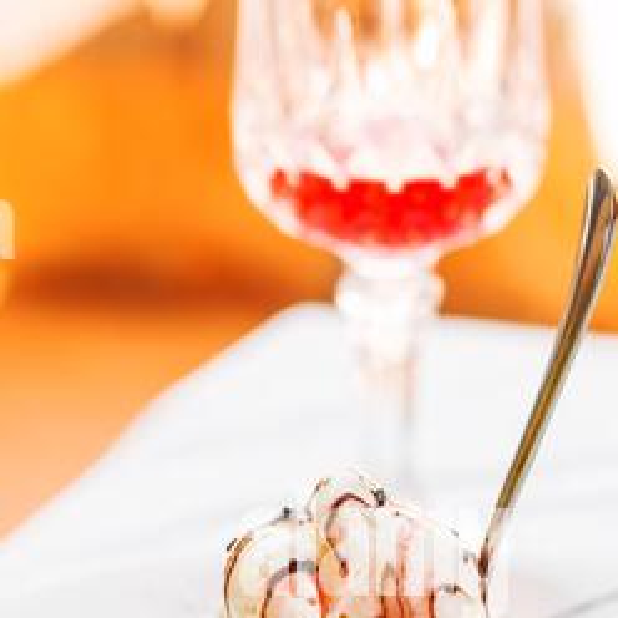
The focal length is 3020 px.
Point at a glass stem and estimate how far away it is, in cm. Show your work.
Pixel: (387, 360)
Edge pixels: (387, 267), (389, 487)
Size in pixels = √((389 − 387)² + (487 − 267)²) = 220 px
Physical size ≈ 5.8 cm
Depth = focal length × physical size / size in pixels = 3020 × 5.8 / 220 = 79.6 cm
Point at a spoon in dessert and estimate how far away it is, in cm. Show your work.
Pixel: (561, 355)
Edge pixels: (487, 594), (606, 175)
Size in pixels = √((606 − 487)² + (594 − 175)²) = 436 px
Physical size ≈ 8.9 cm
Depth = focal length × physical size / size in pixels = 3020 × 8.9 / 436 = 61.6 cm
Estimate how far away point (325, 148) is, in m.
0.79
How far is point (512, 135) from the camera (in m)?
0.80
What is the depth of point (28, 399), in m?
0.99
